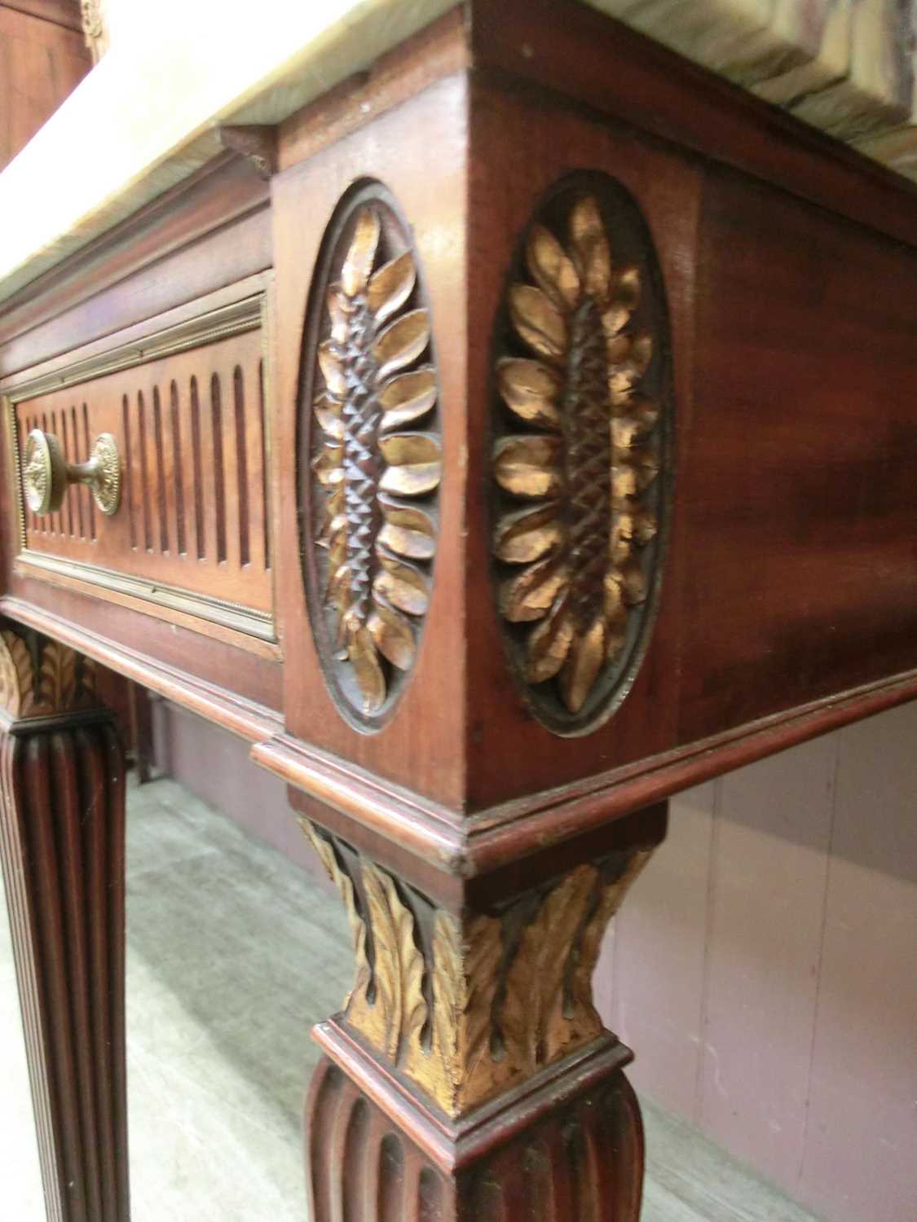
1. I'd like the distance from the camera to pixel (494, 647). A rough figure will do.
about 28cm
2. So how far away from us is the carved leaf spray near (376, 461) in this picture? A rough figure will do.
about 29cm
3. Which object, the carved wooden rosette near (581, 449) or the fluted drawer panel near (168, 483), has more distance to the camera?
the fluted drawer panel
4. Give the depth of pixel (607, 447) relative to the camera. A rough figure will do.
about 29cm
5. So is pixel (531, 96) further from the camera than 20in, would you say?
no
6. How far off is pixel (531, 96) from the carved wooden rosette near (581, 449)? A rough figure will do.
about 8cm
